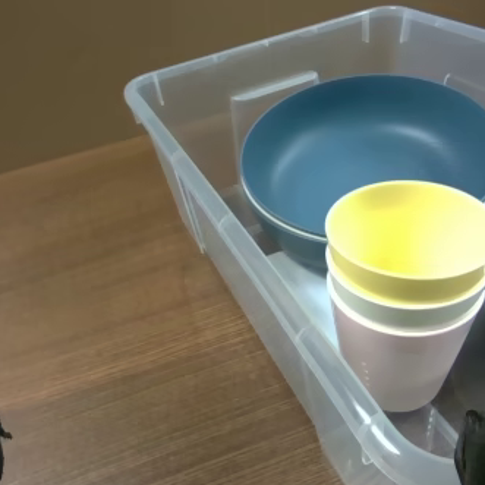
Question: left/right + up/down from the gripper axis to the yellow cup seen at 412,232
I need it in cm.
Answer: In the gripper's frame, pointing the fingers straight at the yellow cup seen at 412,232 calls for a shift of 9.3 cm to the right and 2.0 cm down.

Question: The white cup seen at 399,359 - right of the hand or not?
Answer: yep

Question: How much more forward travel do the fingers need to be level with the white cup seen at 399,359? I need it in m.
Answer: The forward distance from the fingertips along the gripper's axis to the white cup seen at 399,359 is 0.116 m.

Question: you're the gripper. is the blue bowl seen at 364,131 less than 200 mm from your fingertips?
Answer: nope

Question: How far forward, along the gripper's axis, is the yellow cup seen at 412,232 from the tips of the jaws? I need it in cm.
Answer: The approach-axis offset between the TCP and the yellow cup seen at 412,232 is 15.6 cm.

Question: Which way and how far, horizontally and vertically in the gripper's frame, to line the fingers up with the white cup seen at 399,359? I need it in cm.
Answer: The alignment correction needed for the white cup seen at 399,359 in the tool frame is 8.1 cm to the right and 7.0 cm down.

